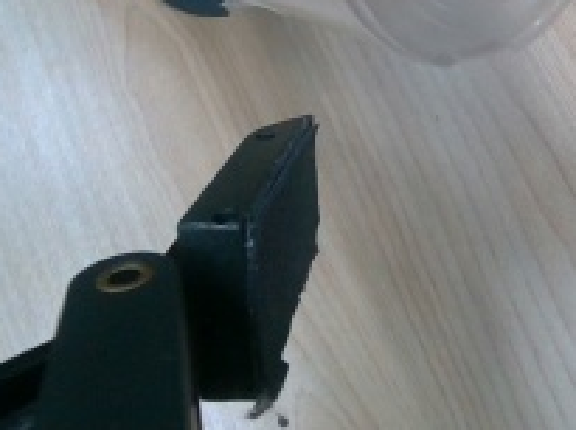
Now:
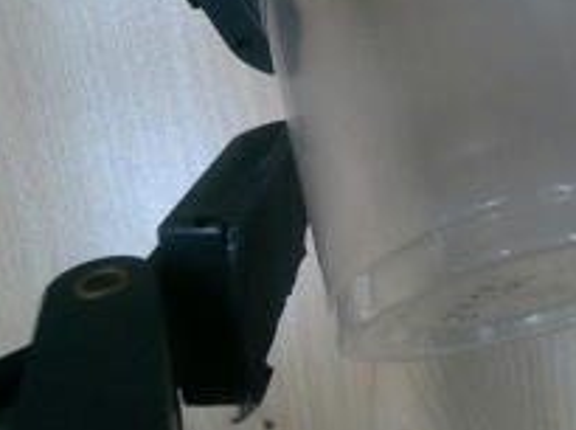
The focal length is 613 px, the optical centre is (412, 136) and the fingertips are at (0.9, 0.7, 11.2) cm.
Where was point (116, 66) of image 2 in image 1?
[5, 225]
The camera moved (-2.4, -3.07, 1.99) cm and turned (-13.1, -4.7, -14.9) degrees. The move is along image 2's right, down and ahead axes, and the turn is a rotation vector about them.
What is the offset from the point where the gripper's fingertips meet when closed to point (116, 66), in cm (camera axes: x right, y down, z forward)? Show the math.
In image 1: (5, 225)
Lens distortion: small
With the camera's turn undone = (5, 225) rotated by (13.1, 4.7, 14.9) degrees = (78, -13)
Disparity in y = -13 - 66 = -79 px
Pixels from centre = -13 - 136 = -149 px
Depth = (focal length * move down - pixels from centre * move ahead) / disparity = (613 * (-3.07) - (-149) * 1.99) / (-79) = (-1881.91 - (-296.51)) / (-79) = -1585.4 / (-79) = 20.1 cm
Right of the camera = (x - centre x) * depth / focal length = (116 - 412) * 20.1 / 613 = -9.7 cm
Down from the camera = (y - centre y) * depth / focal length = (66 - 136) * 20.1 / 613 = -2.3 cm
Offset = (right, down, depth) - fingertips = (-9.7, -2.3, 20.1) - (0.9, 0.7, 11.2) = (-10.6, -3.0, 8.9) cm
Would closing now pinch that exact spot? no
